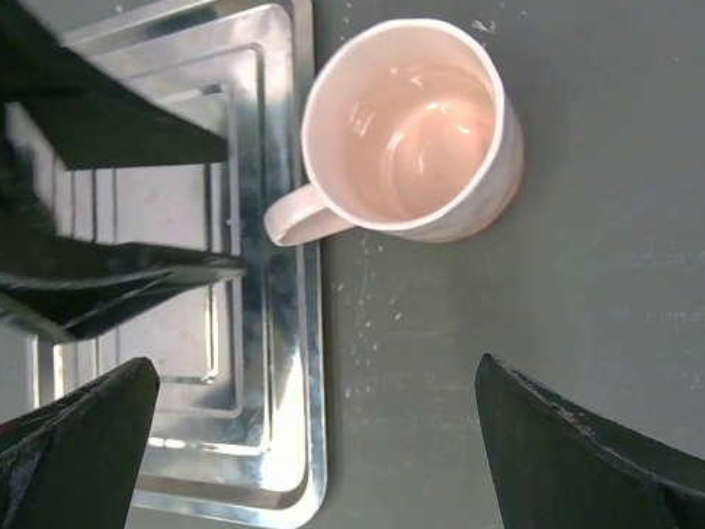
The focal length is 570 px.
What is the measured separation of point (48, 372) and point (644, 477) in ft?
1.49

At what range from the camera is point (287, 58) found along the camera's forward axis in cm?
36.1

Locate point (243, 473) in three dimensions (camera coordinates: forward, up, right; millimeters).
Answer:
(359, -135, -71)

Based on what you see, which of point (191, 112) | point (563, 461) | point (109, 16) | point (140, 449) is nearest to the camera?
point (563, 461)

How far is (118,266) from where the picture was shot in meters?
0.20

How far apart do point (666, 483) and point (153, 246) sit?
0.19 metres

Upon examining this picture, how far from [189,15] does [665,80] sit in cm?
29.4

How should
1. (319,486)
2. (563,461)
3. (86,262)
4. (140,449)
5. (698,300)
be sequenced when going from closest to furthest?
(563,461)
(140,449)
(86,262)
(698,300)
(319,486)

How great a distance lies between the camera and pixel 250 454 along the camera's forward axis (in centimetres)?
35.8

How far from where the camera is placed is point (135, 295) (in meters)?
0.23

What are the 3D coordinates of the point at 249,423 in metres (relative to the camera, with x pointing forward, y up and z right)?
(0.359, -0.102, -0.067)

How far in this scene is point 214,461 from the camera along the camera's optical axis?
0.37 m

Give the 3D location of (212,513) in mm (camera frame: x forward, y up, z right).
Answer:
(363, -164, -92)

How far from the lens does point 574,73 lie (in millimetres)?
295

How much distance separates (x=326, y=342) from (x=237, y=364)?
6.6 centimetres

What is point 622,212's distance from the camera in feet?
0.93

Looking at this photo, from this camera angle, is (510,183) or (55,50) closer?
(55,50)

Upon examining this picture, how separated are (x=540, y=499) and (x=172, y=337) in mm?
324

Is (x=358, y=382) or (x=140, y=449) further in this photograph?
(x=358, y=382)

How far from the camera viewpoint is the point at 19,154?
0.661ft

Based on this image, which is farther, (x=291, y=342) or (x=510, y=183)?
(x=291, y=342)

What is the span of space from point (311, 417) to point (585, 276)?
17.1 centimetres

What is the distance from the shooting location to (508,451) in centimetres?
12.4
